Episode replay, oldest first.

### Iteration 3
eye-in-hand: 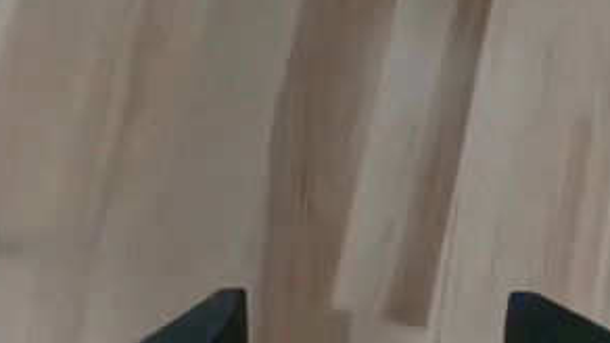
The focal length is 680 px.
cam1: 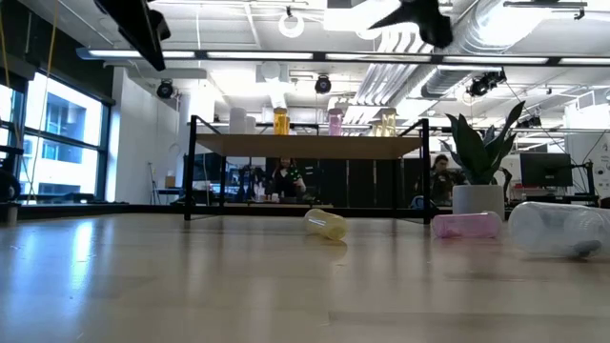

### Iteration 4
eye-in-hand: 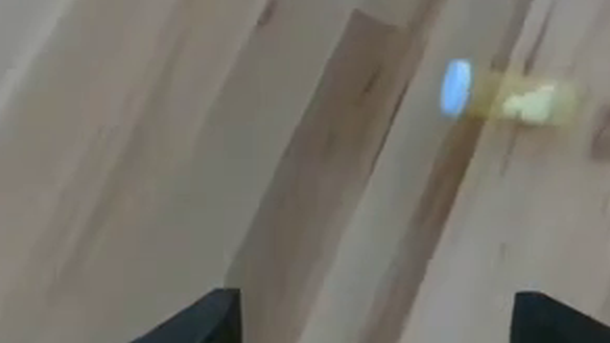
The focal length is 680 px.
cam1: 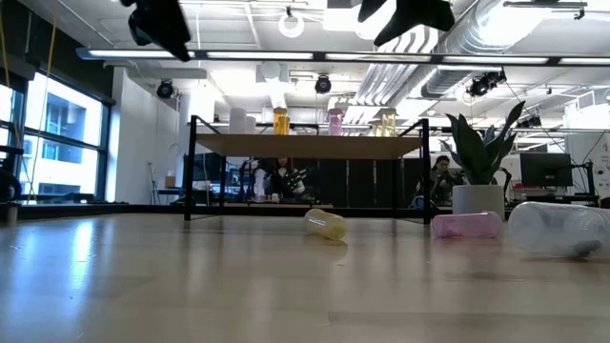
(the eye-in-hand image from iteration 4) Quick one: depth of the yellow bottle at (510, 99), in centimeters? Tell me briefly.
36.4 centimeters.
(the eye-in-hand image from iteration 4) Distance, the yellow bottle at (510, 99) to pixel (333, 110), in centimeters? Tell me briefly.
9.7 centimeters
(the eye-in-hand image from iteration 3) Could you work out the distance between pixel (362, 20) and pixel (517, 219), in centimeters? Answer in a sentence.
That's roughly 12.0 centimeters.
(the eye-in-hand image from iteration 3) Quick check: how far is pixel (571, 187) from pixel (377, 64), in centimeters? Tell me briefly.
Best guess: 10.9 centimeters.
